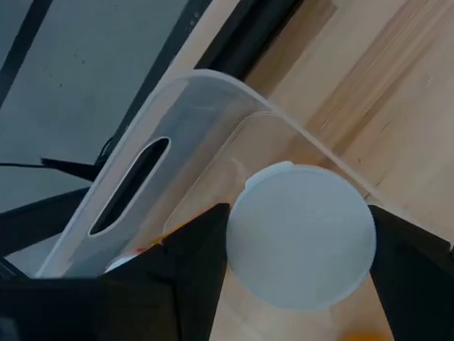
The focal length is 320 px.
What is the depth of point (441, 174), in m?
0.155
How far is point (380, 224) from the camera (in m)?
0.090
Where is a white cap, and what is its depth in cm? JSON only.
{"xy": [300, 233], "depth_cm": 9.5}
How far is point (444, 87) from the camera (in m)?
0.148
